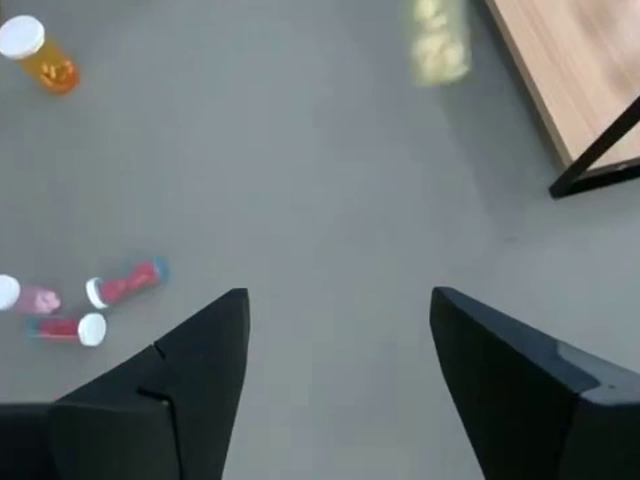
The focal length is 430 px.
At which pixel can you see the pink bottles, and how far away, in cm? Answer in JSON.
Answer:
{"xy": [39, 302], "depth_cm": 36.6}

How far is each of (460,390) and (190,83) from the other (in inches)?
16.70

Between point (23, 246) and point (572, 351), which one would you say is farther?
point (23, 246)

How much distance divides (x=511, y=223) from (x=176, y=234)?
28.6 cm

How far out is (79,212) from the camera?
40.6cm

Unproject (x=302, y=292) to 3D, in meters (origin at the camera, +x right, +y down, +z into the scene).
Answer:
(-0.015, 0.043, 0.360)

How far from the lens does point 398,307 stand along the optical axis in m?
0.348

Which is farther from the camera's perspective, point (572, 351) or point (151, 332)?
point (151, 332)

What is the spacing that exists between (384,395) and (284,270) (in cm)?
12.7

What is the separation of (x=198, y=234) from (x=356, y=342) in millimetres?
167

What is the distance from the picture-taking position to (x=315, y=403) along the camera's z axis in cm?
33.4

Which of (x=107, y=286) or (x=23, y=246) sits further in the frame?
(x=23, y=246)

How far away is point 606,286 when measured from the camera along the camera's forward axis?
1.102 ft

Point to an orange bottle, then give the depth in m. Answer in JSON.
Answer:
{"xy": [39, 55], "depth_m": 0.404}

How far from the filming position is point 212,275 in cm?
37.3

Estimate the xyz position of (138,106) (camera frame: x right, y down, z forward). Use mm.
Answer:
(-185, -136, 434)

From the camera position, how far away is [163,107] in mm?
430

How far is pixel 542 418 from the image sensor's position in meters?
0.066

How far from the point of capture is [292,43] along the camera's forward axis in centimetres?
43.5
